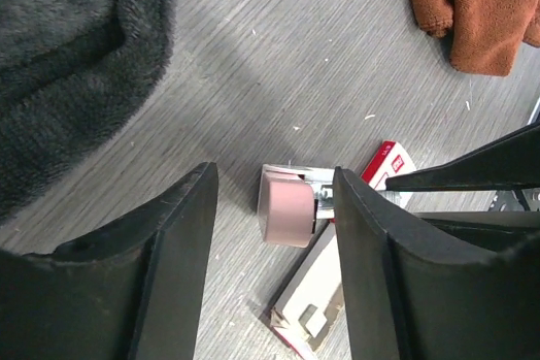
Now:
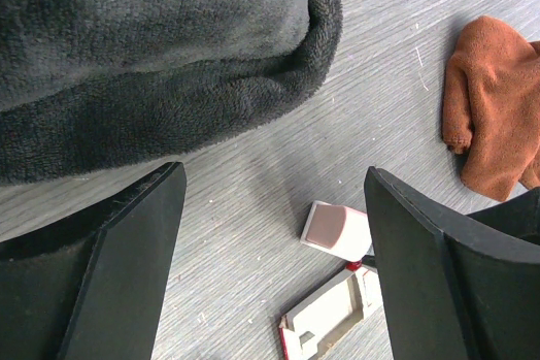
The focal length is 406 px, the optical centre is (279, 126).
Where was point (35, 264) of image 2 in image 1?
on the gripper
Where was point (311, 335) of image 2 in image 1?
[314, 309]
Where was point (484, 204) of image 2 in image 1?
[484, 85]
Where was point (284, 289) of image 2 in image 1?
[263, 274]
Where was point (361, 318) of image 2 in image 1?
hidden
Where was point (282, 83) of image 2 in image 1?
[106, 74]
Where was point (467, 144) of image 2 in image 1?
[448, 24]
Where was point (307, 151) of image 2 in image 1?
[238, 110]
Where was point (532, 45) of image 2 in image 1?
out of view
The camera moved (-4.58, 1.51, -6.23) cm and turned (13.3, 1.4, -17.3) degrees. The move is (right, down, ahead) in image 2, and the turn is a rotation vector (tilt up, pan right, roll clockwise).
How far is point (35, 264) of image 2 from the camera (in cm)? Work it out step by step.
In image 1: it moves with the camera, so can't triangulate
Depth by eye ≈ 5.8 cm
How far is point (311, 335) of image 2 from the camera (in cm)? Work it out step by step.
In image 1: (314, 309)
Lens distortion: small
Without the rotation = (314, 309) rotated by (-13.3, -1.4, 17.3) degrees = (229, 438)
Parallax in y = 438 − 335 = 103 px
Pixels from centre = 438 − 126 = 312 px
Depth = (focal length × move down − pixels from centre × move ahead) ÷ parallax = (406 × 1.51 − 312 × (-6.23)) ÷ 103 = (613.06 − (-1943.76)) ÷ 103 = 2556.82 ÷ 103 = 24.8 cm
